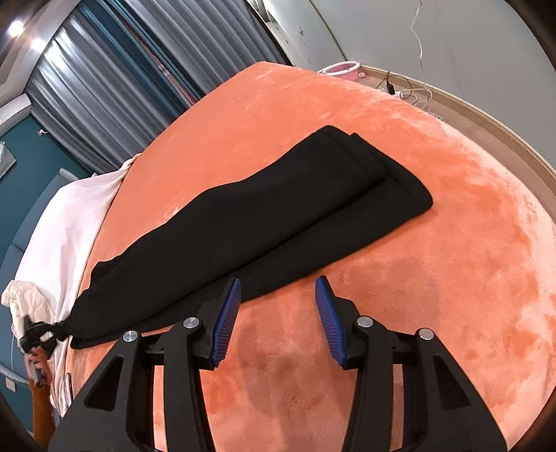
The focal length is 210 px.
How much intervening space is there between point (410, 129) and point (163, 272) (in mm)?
307

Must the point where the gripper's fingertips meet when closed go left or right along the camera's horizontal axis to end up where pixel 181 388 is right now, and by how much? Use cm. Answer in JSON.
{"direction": "left", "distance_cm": 2.9}

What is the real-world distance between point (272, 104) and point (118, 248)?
0.479 meters

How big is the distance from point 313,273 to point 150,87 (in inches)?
83.24

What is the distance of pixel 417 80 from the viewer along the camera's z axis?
2.748ft

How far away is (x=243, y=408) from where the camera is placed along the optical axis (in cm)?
10.5

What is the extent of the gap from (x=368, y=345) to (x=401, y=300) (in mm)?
56

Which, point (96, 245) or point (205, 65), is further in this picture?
point (205, 65)

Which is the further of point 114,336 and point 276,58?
point 276,58

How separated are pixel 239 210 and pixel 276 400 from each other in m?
0.162

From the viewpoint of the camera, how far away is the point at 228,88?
862 millimetres

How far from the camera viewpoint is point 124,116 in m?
1.469

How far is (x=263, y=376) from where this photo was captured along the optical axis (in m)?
0.115

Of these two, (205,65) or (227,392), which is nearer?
(227,392)

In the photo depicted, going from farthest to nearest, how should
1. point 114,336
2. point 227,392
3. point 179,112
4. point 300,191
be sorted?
point 179,112
point 114,336
point 300,191
point 227,392

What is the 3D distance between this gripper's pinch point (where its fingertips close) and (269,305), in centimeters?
2.5

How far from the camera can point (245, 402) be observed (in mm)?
107

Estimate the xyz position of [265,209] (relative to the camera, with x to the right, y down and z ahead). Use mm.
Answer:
(-10, -16, 185)

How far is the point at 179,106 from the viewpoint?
157.3 cm

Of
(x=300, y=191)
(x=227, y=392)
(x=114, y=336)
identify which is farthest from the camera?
(x=114, y=336)

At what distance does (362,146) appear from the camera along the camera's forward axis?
6.42 inches

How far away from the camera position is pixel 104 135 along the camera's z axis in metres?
1.515

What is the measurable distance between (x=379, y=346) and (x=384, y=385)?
0.058 feet

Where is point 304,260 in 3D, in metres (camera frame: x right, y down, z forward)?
(0.019, 0.022, 0.142)

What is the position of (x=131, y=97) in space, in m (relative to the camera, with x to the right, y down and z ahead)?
(-1.352, -1.199, 1.368)

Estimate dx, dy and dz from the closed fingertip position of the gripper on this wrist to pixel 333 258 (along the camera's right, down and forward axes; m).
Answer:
(0.035, -0.016, 0.006)

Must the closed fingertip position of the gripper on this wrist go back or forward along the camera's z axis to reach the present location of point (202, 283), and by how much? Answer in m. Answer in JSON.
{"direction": "forward", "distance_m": 0.050}
